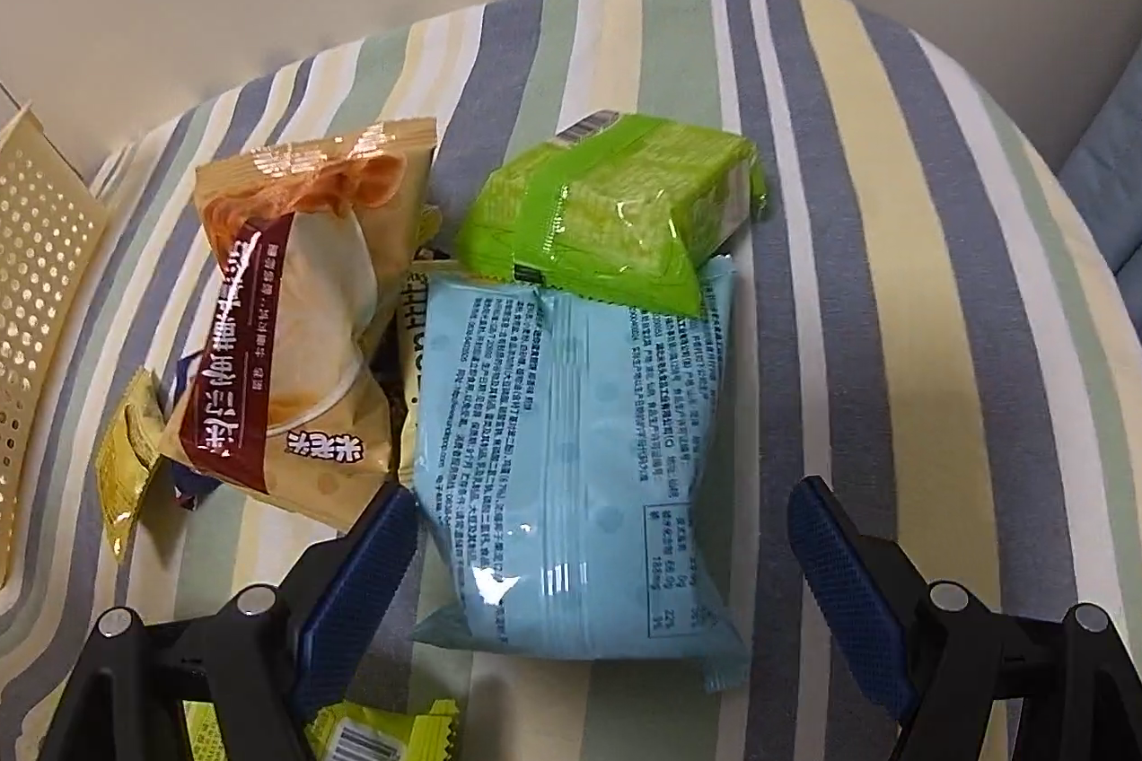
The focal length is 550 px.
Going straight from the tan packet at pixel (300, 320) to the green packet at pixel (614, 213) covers 7.7 centimeters.
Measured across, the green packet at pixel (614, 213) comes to 7.1 centimeters.
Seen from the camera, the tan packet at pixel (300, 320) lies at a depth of 11.1 centimeters.
